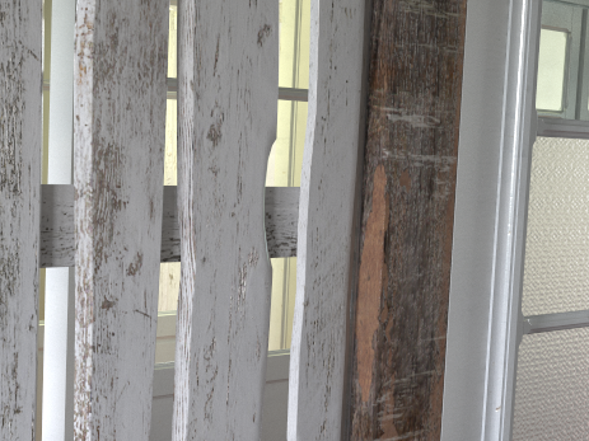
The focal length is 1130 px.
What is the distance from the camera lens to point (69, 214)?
1.64 metres

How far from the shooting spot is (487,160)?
211cm

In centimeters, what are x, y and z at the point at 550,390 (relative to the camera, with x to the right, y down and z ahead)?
(55, 37, 239)

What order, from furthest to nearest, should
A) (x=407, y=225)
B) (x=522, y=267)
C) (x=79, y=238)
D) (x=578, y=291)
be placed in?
(x=578, y=291)
(x=522, y=267)
(x=407, y=225)
(x=79, y=238)

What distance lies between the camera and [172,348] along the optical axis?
4619 millimetres

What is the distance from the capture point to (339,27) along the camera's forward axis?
75.0 inches

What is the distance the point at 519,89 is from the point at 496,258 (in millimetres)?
323

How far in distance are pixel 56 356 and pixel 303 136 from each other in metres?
1.99

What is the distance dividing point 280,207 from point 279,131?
10.5 ft

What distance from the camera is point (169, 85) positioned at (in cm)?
348

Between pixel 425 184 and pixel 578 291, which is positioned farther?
pixel 578 291

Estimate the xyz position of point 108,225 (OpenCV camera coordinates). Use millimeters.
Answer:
(-271, 8, 1658)

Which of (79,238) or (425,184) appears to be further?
(425,184)

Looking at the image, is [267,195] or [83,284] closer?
[83,284]

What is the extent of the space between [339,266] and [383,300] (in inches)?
4.0

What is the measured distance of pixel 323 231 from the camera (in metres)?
1.92

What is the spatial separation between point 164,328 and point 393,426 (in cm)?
266

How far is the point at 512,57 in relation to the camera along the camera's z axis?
211cm

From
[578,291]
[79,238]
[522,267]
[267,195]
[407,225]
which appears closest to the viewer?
[79,238]

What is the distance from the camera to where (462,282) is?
2.09 metres

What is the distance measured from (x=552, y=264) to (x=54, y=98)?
159 centimetres

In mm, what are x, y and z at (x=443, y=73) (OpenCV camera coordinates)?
(266, -263, 2010)

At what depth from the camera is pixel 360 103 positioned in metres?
1.95
